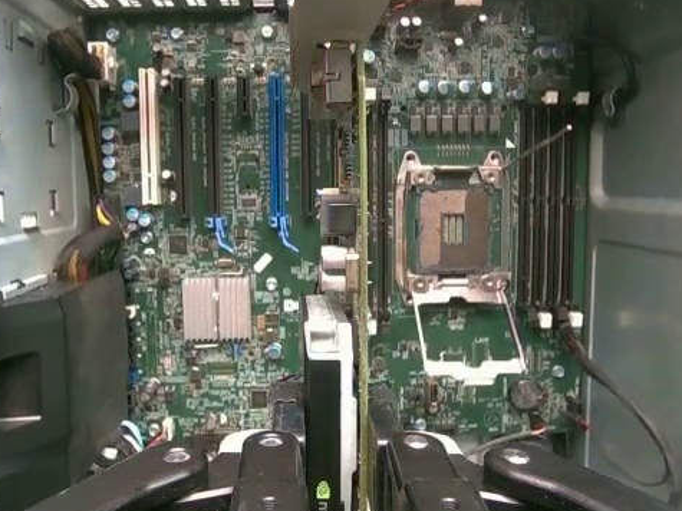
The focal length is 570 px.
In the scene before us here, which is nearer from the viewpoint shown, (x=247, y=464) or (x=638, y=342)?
(x=247, y=464)

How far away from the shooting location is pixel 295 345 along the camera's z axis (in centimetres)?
38.3

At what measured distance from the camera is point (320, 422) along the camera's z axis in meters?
0.125

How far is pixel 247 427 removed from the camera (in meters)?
0.385

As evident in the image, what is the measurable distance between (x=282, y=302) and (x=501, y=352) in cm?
15.4

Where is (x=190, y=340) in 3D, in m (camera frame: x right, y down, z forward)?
(-0.101, 0.057, 0.374)

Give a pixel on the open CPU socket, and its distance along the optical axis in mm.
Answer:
(450, 224), 381 mm

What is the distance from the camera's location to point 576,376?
40.4cm

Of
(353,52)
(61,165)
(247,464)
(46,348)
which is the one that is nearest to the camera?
(247,464)

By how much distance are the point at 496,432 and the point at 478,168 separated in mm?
183

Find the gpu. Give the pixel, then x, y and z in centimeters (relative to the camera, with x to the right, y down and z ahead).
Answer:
[330, 408], at (-0.2, 3.3, 12.5)

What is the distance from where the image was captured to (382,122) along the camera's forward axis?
1.209ft

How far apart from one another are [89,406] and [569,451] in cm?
32.7

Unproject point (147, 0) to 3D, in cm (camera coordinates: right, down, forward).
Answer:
(-11.7, -15.4, 32.5)

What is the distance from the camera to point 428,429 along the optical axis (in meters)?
0.397

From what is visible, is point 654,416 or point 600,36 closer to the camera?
point 654,416

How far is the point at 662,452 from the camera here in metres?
0.317

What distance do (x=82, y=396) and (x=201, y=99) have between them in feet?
0.639

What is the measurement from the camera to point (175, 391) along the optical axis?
0.379 meters
